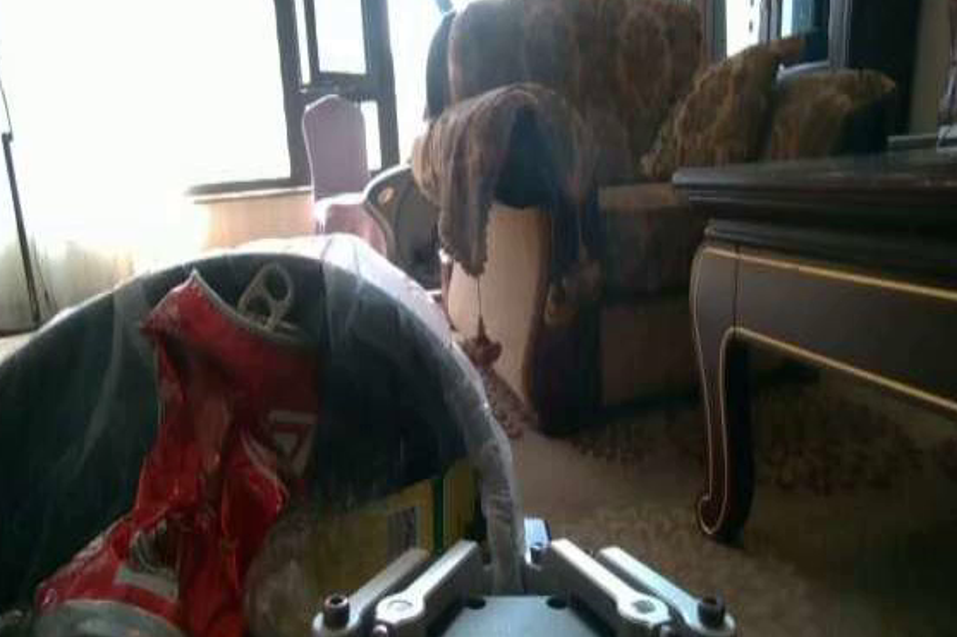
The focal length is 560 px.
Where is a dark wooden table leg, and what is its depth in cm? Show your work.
Location: (722, 357)
Edge pixels: (704, 395), (748, 394)
Span in the image = sqrt((748 - 704)^2 + (395 - 394)^2) = 44 px
Actual span: about 7.3 cm
Distance from the camera = focal length * actual span / span in the image = 560 * 7.3 / 44 = 92.9 cm
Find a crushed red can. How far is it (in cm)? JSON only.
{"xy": [222, 469], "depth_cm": 22.5}
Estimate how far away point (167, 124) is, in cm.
338.4
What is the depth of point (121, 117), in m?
3.182
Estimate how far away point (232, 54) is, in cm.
347.6
